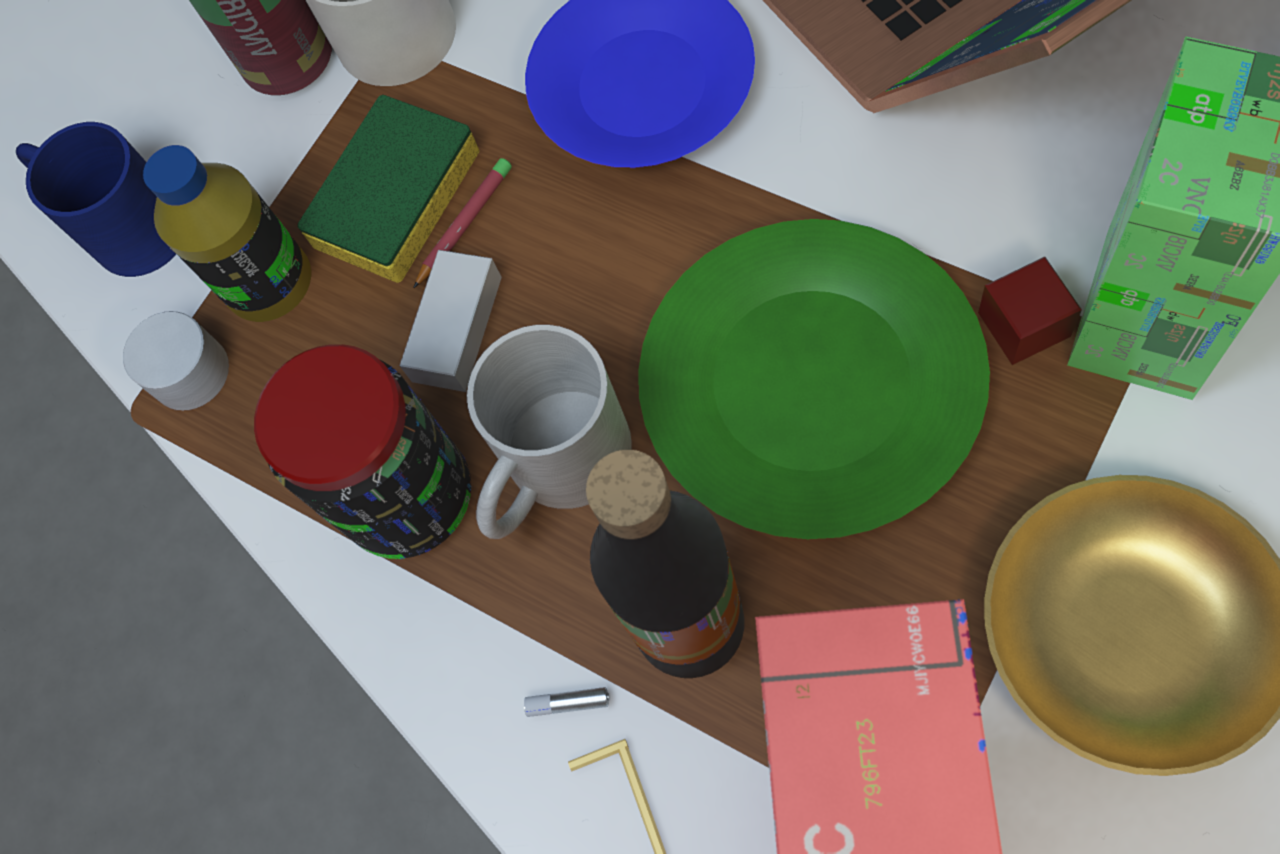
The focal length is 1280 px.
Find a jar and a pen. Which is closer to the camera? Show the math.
Jar: pixel (362, 451), depth ≈ 60.9 cm
Pen: pixel (466, 216), depth ≈ 79.3 cm
Compare the depths: 60.9 < 79.3
Closer: jar
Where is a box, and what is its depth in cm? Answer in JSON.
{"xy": [1190, 226], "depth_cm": 55.4}
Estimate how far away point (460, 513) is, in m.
0.72
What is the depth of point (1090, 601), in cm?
66.2
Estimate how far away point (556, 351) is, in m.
0.69
